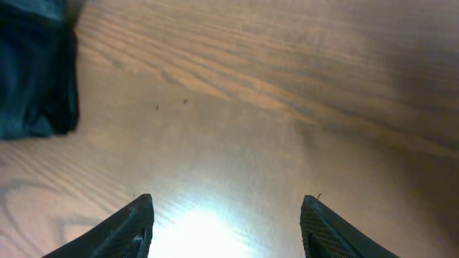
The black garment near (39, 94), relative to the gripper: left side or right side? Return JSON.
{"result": "left"}
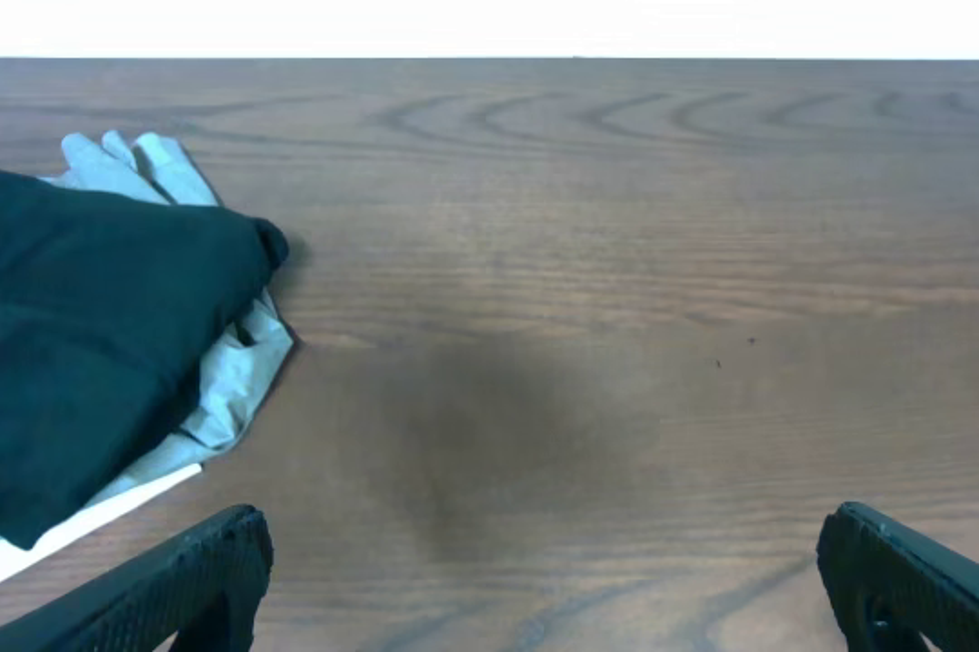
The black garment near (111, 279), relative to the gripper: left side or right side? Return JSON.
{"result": "left"}
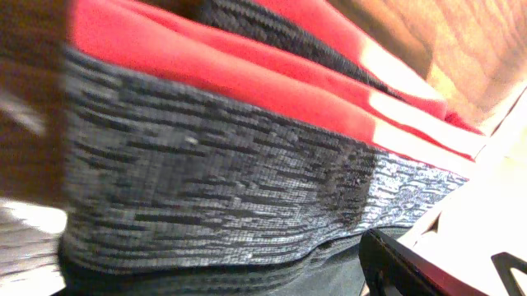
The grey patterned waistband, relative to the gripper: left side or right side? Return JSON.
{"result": "left"}
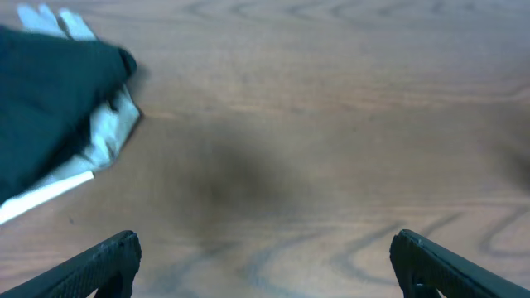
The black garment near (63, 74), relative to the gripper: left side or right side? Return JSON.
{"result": "left"}
